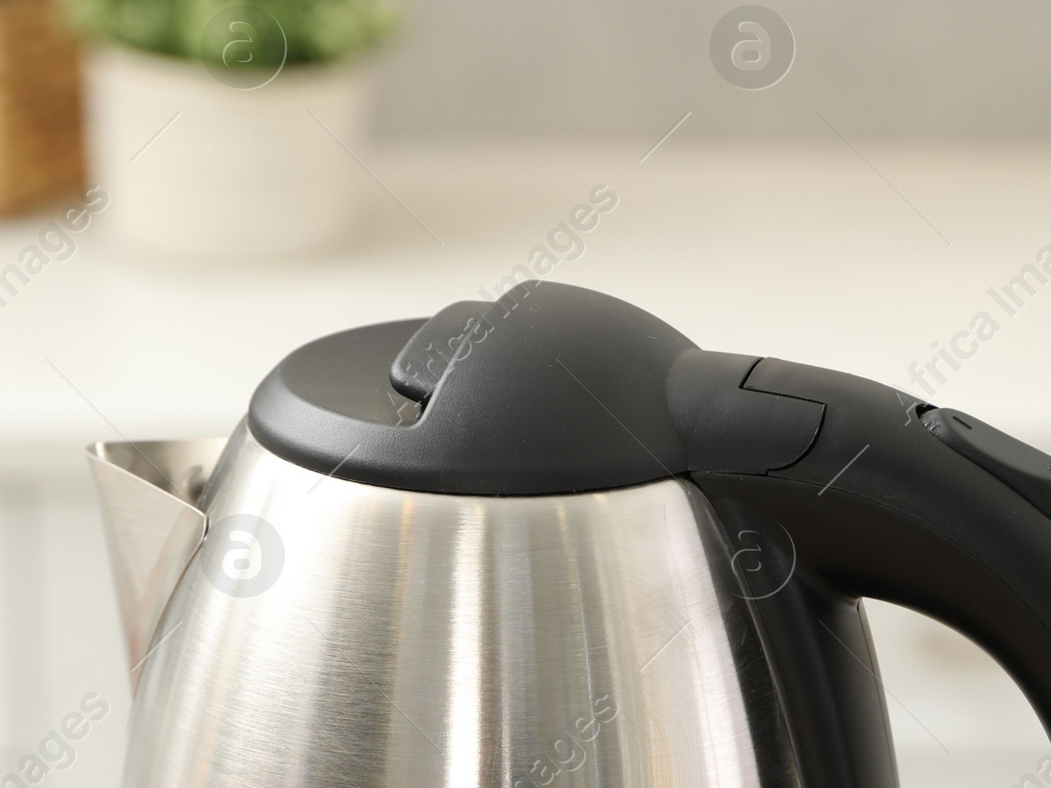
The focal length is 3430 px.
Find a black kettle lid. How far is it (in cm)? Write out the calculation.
Pixel: (482, 397)
Edge pixels: (249, 412), (665, 389)
Size in pixels = √((665 - 249)² + (412 - 389)²) = 417 px
Physical size ≈ 7.5 cm
Depth = focal length · physical size / size in pixels = 3430 · 7.5 / 417 = 61.7 cm
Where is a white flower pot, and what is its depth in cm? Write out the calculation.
Pixel: (226, 155)
Edge pixels: (87, 137), (363, 171)
Size in pixels = √((363 - 87)² + (171 - 137)²) = 278 px
Physical size ≈ 12.5 cm
Depth = focal length · physical size / size in pixels = 3430 · 12.5 / 278 = 154.2 cm
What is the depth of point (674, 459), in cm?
61.4
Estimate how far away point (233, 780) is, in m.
0.623
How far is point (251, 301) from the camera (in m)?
1.502
